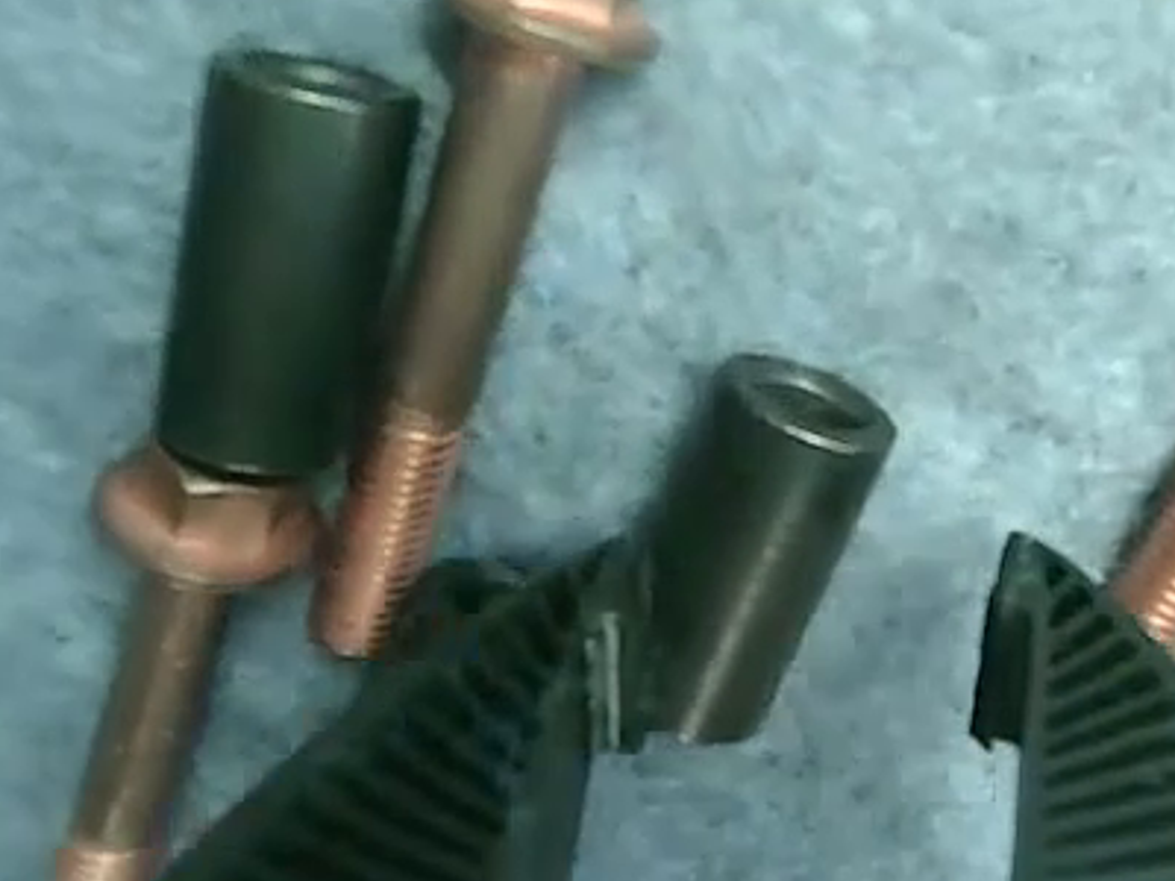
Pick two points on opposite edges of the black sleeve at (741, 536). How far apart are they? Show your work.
Physical size ~ 3.8 cm
Edges: (650, 730), (821, 370)
Apparent size = sqrt((821 - 650)**2 + (730 - 370)**2) = 399 px
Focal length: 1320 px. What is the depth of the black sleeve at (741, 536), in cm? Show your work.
Distance = focal length * physical size / apparent size = 1320 * 3.8 / 399 = 12.6 cm
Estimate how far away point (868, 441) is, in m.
0.12
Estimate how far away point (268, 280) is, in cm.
11.1
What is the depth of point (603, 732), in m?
0.11
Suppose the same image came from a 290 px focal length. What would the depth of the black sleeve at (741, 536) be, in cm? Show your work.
Distance = focal length * physical size / apparent size = 290 * 3.8 / 399 = 2.8 cm
